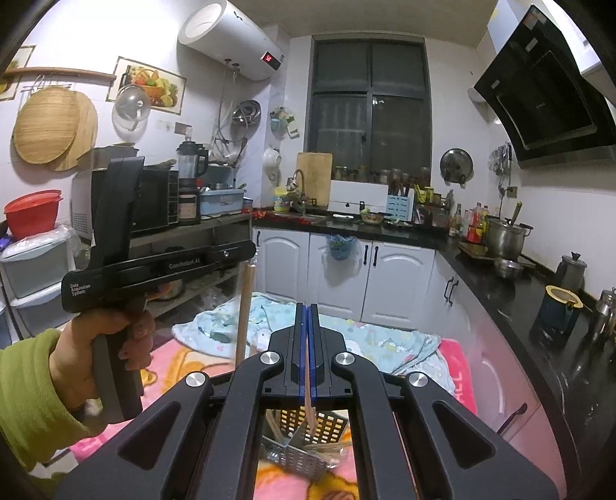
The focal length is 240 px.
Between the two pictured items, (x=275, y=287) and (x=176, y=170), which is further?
(x=275, y=287)

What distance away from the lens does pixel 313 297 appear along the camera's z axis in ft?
5.42

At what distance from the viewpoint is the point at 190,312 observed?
1.20 m

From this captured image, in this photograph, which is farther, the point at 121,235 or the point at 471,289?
the point at 471,289

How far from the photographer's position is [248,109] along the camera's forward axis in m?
1.61

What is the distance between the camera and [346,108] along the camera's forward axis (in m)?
1.92

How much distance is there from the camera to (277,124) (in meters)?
1.83

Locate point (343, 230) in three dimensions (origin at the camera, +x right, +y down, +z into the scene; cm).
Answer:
(23.3, -13.6, 146.4)

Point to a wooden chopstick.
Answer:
(243, 312)

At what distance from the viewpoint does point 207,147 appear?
1.51 metres

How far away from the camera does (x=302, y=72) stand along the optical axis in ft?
5.85

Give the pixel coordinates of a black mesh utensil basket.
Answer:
[314,425]

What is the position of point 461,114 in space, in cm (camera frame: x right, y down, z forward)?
(133.0, -118.1, 142.8)

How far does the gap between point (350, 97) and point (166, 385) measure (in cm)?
240.8

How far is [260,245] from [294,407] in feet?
5.40

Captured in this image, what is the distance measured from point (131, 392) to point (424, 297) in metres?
1.56

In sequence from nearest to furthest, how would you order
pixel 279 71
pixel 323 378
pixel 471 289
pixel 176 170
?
pixel 323 378, pixel 471 289, pixel 176 170, pixel 279 71

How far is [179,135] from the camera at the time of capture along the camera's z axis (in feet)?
4.14

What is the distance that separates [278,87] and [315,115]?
0.46 meters

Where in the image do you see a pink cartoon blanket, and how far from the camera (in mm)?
(173, 356), 497 mm
